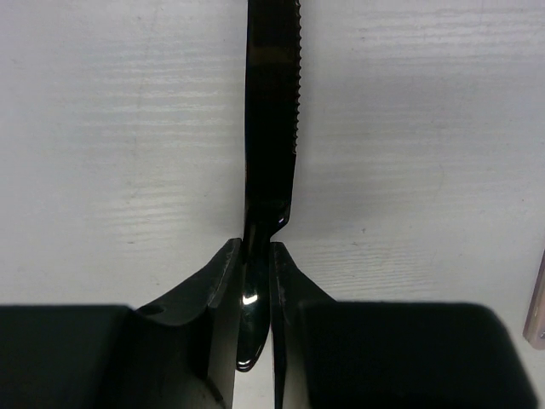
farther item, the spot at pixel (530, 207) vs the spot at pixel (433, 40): The spot at pixel (530, 207).
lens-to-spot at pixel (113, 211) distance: 14.7 cm.
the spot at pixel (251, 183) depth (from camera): 13.1 cm.
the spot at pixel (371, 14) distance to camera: 11.2 cm.
